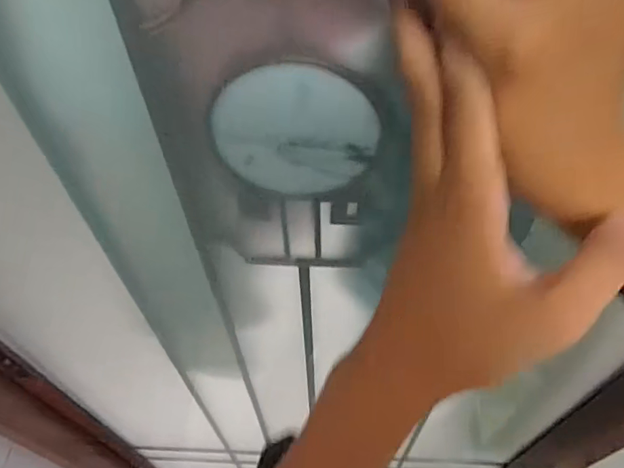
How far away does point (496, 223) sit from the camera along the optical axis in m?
0.187

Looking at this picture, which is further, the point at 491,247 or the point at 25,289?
the point at 25,289

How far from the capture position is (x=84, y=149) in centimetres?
32.2

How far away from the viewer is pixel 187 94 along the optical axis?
10.71 inches

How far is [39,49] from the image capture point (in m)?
0.267

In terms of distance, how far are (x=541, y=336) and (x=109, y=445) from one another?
0.795m

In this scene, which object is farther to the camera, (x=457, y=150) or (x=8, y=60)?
(x=8, y=60)

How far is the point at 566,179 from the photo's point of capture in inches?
8.04

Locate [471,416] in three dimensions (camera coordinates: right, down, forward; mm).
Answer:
(426, 489, 1303)

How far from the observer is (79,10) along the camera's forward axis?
10.60 inches

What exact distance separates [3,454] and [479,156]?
27.97 inches

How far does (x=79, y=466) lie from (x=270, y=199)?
631 mm

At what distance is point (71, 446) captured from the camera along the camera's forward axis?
725 mm

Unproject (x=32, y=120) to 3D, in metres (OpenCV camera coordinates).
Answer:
(-0.165, -0.067, 0.289)

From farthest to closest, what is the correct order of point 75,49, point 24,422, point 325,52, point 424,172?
point 24,422
point 75,49
point 325,52
point 424,172

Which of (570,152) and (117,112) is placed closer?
(570,152)

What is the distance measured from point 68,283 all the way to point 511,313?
2.224 ft

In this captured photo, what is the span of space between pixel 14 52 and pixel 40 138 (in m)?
0.055

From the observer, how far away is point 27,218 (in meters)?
0.627

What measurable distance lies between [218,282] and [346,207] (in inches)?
5.65

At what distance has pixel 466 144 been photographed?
19.1 centimetres

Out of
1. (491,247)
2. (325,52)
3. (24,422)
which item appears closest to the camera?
(491,247)

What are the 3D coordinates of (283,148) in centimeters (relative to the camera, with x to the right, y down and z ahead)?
(-1.8, -5.3, 30.3)
